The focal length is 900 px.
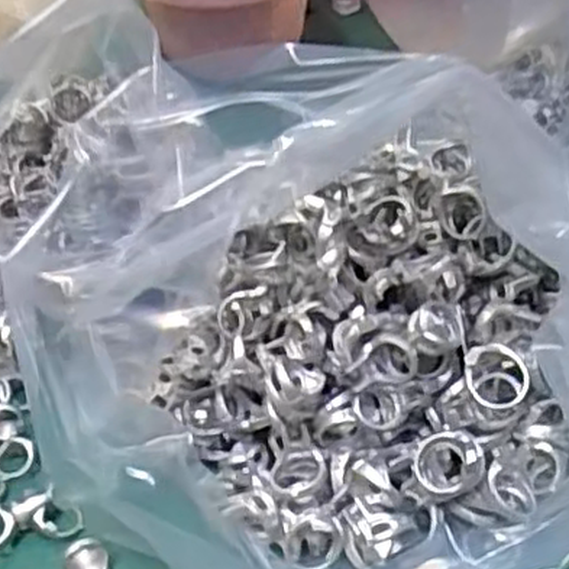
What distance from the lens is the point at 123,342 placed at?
47.6cm

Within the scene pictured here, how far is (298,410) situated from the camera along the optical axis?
15.96 inches

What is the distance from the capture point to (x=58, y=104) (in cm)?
51.7

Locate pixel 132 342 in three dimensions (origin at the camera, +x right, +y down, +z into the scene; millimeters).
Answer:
(-79, 31, 475)

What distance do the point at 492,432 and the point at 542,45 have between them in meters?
0.338

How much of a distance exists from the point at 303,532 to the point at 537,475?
4.36 inches

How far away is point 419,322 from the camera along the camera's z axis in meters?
0.388

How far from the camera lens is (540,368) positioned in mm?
401

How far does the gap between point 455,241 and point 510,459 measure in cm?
10.5

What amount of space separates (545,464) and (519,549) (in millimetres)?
41

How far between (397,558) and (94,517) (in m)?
0.133

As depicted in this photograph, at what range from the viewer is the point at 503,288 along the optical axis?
0.422 metres

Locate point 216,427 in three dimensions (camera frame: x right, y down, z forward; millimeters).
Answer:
(-32, 68, 427)

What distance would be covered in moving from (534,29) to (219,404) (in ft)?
1.212

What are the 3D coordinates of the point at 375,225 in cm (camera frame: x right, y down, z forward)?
(4.4, -2.8, 43.7)

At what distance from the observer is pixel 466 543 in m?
0.394

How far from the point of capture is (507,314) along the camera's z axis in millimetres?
410

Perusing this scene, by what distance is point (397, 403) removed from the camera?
1.327ft
